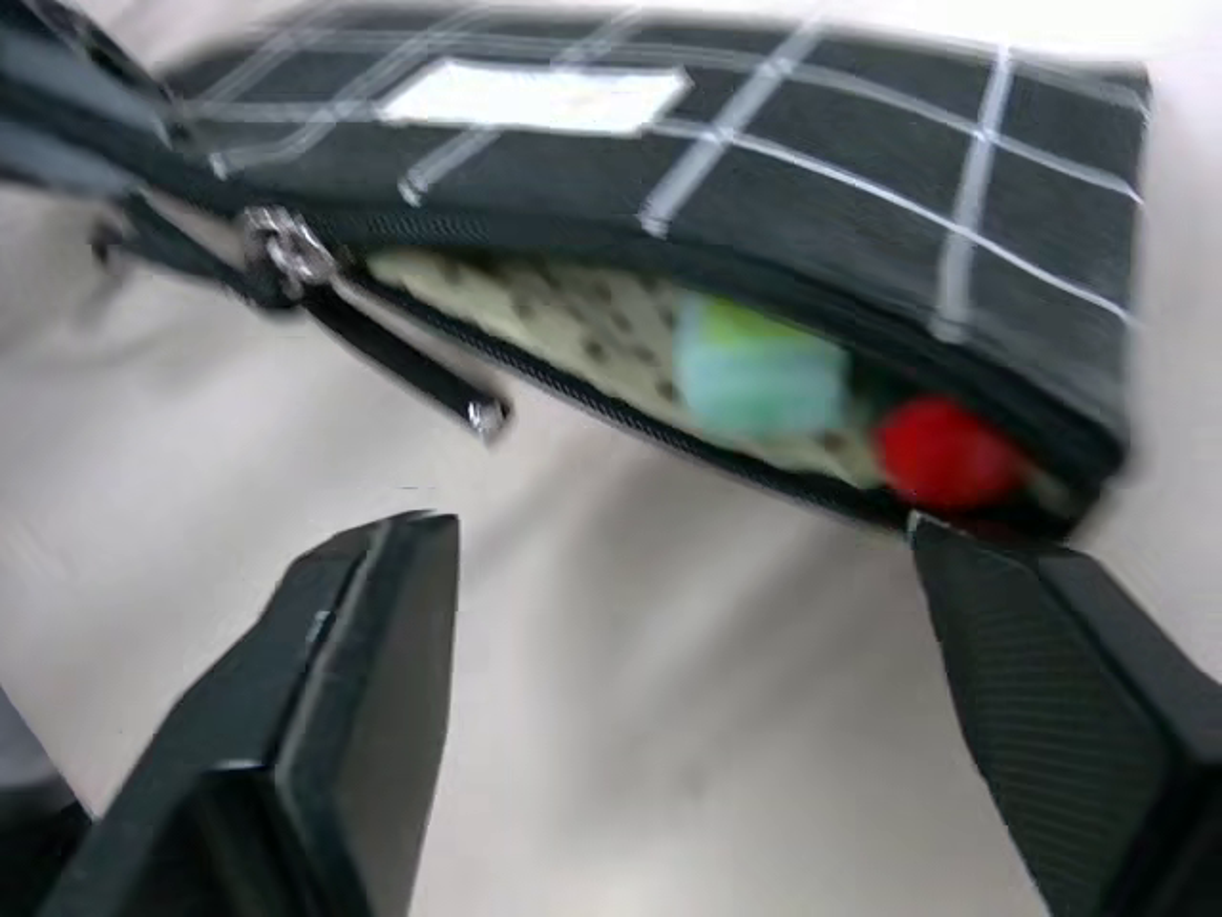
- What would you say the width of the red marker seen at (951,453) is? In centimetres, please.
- 1.3 centimetres
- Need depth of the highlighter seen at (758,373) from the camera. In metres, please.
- 0.105 metres
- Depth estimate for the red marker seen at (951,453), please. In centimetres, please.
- 9.1 centimetres
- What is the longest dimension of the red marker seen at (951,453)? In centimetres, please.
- 1.8 centimetres
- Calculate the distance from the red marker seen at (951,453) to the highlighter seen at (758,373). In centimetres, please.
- 2.7 centimetres
